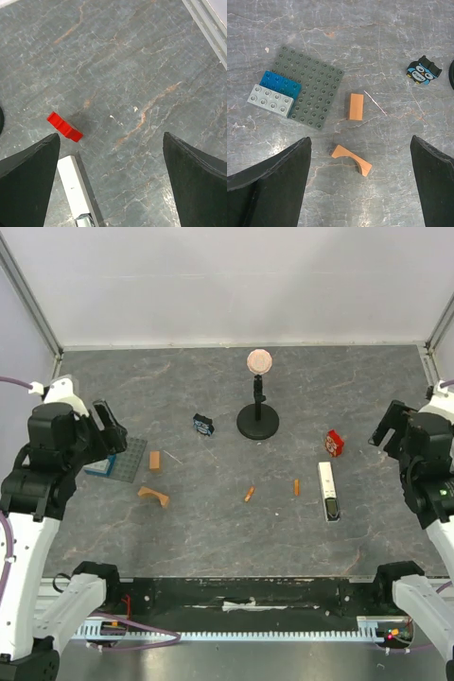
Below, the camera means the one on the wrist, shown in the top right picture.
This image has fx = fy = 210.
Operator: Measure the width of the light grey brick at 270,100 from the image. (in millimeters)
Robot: 31 mm
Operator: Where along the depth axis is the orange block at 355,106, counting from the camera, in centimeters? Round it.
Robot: 39 cm
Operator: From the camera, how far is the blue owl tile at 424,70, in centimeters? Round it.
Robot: 41 cm
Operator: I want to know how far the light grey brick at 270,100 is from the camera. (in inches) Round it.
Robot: 13 in
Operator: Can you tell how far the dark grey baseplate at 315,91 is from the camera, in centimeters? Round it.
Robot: 39 cm
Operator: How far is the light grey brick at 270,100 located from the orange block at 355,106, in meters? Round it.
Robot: 0.15 m
